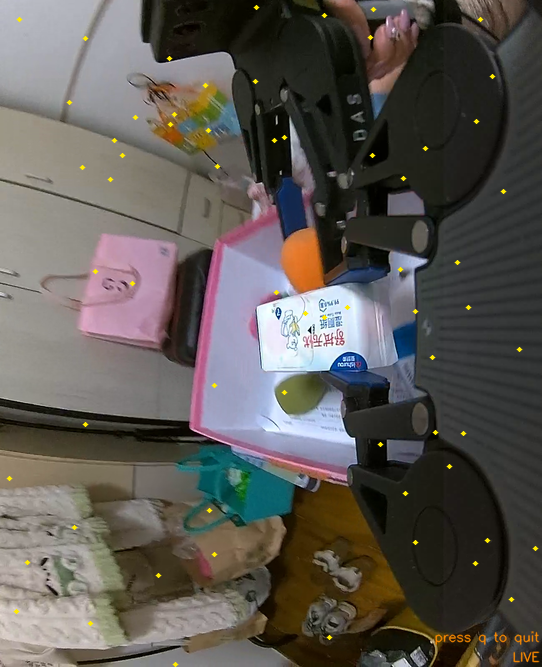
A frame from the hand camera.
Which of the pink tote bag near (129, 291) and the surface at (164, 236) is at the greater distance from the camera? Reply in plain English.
It's the surface at (164, 236).
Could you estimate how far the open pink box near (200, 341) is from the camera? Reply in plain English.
Roughly 31.1 cm from the viewpoint.
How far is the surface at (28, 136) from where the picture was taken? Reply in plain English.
Roughly 73.9 cm.
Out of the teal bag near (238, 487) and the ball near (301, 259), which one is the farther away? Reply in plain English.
the teal bag
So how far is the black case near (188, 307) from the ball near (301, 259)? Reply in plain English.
It's about 76.2 cm.
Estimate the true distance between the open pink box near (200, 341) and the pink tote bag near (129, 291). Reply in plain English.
Around 64.5 cm, point to point.
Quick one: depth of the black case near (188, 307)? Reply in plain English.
About 89.6 cm from the camera.
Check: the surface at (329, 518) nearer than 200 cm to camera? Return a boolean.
true
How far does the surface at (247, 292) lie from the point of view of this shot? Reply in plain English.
About 34.7 cm from the camera.
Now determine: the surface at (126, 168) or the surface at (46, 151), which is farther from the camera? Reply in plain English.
The more distant is the surface at (126, 168).
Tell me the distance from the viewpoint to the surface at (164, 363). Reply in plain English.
Its depth is about 101.4 cm.
